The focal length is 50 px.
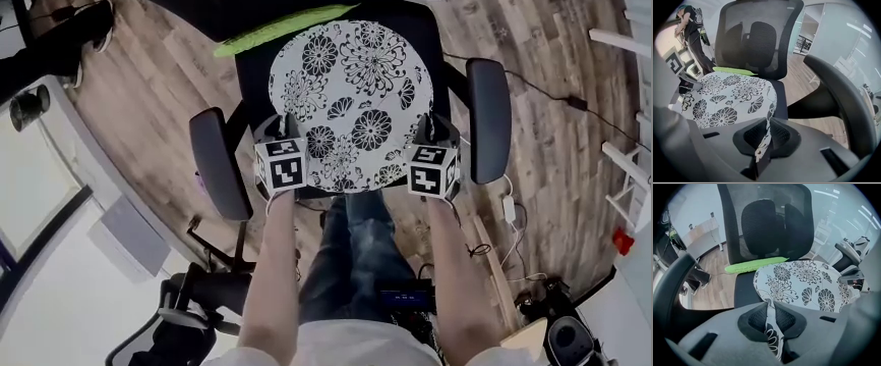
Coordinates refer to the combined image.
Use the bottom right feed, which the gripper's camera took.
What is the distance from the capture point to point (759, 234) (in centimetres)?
16.5

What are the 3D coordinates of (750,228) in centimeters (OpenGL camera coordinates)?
(-6.0, 15.8, -14.3)

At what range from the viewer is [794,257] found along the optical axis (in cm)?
31.5

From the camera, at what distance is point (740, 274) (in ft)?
0.686

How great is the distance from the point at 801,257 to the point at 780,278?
11.39 inches

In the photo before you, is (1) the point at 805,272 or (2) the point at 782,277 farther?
(1) the point at 805,272

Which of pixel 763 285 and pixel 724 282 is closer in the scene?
pixel 763 285

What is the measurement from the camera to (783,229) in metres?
0.182

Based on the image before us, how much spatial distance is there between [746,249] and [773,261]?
5.26 inches

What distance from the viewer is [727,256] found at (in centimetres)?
93.0

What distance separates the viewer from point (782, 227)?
17.4cm

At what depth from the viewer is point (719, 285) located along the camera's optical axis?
0.590 m

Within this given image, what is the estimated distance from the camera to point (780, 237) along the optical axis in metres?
0.201

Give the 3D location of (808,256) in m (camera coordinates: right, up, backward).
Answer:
(0.931, 0.433, -1.045)

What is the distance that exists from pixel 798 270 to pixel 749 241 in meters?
0.223

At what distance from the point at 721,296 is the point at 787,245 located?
0.839 metres

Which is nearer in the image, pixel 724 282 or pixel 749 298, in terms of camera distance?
pixel 749 298
